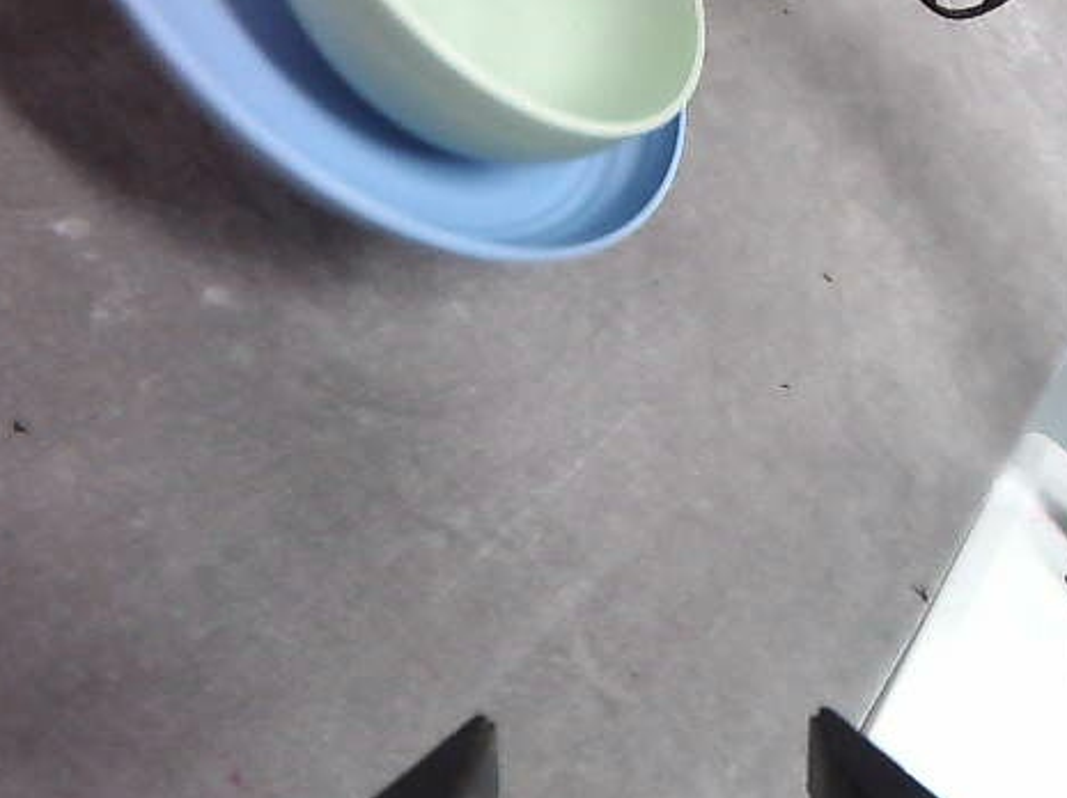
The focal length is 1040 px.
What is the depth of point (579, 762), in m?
0.327
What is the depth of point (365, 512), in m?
0.323
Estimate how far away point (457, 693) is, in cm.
31.5
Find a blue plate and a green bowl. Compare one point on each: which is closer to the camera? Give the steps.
Blue plate: at (209, 5), depth ≈ 31.7 cm
Green bowl: at (510, 51), depth ≈ 38.4 cm
Comparison: 31.7 < 38.4
Closer to the camera: blue plate
